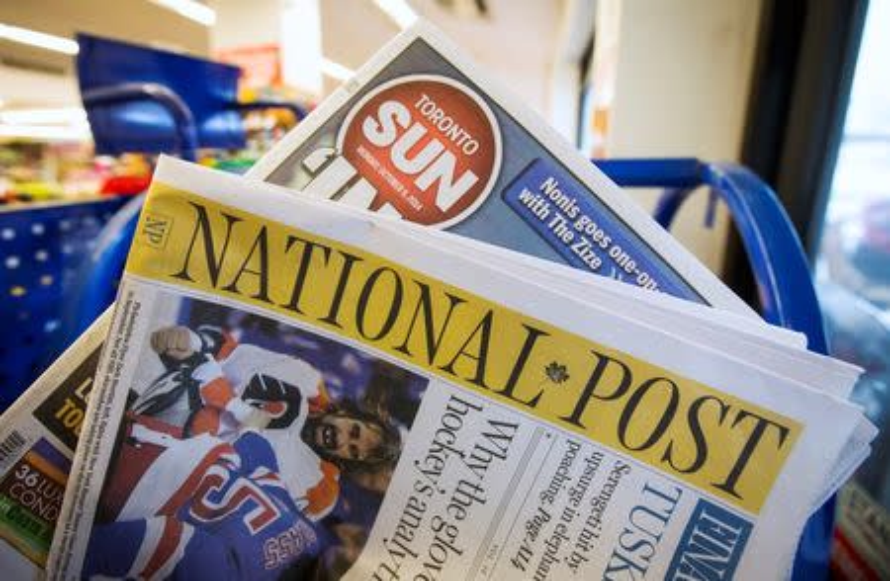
depth of the orange circular logo
Roughly is fine. Reply in plain English.
The camera is separated from the orange circular logo by 279mm.
The spot at (204, 414) from the orange circular logo @ (424, 149), distance? Roughly is fine. Reply in plain English.
Straight-line distance, the spot at (204, 414) to the orange circular logo @ (424, 149): 152mm.
In this picture, how far from the camera is the spot at (570, 313)? Roughly is fine. Reply in plain English.
The estimated depth of the spot at (570, 313) from the camera is 226mm.
distance camera the spot at (366, 459)
Roughly is fine. Reply in plain English.
Measured from the camera, the spot at (366, 459) is 245mm away.
